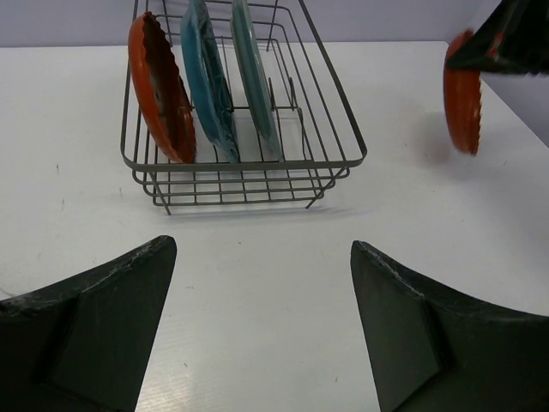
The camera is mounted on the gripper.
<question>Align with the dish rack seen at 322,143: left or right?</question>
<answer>Right.</answer>
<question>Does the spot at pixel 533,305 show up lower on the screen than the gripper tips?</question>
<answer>Yes.</answer>
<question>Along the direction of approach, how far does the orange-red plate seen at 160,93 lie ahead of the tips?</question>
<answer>Approx. 22.2 centimetres.</answer>
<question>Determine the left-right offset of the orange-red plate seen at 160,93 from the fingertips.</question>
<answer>Left by 11.1 centimetres.</answer>
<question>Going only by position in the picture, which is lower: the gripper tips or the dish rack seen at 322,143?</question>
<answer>The gripper tips.</answer>
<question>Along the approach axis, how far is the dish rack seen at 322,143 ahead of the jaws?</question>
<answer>Approx. 30.6 centimetres.</answer>
